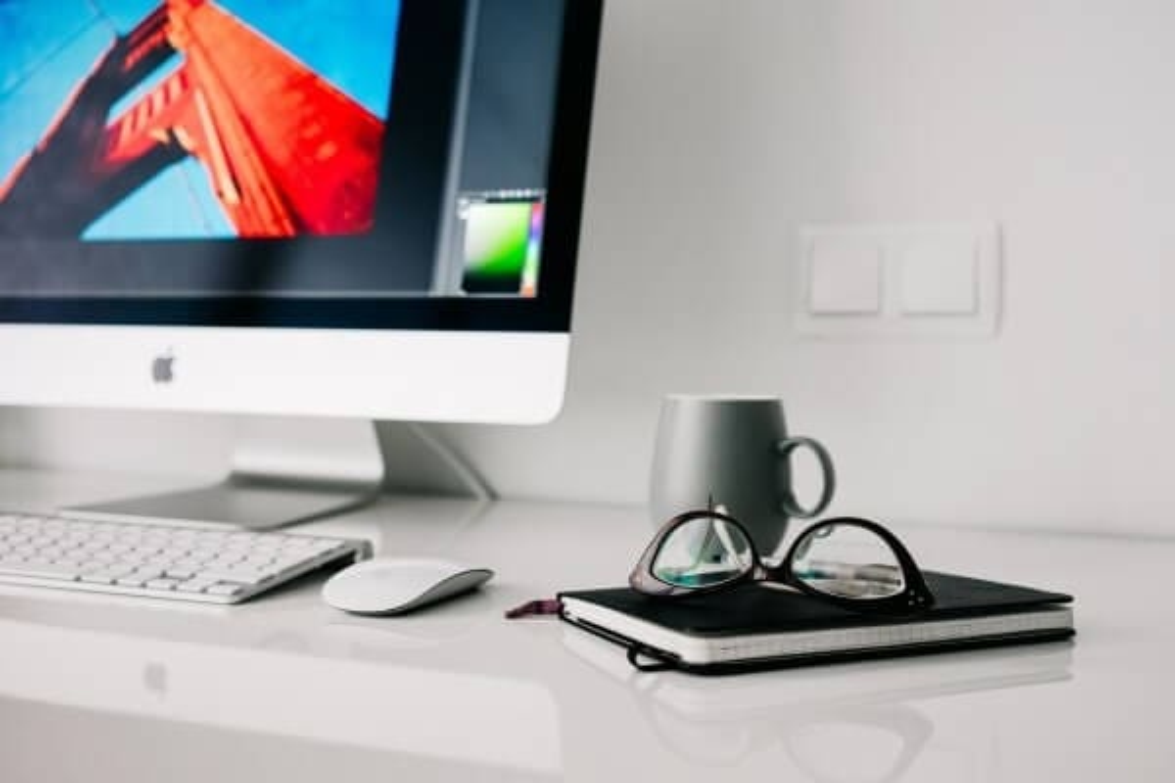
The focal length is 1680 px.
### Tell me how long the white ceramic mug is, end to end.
112 millimetres

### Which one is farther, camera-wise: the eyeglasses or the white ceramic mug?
the white ceramic mug

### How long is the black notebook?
240 millimetres

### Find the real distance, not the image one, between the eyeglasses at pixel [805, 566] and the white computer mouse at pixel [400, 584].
216 millimetres

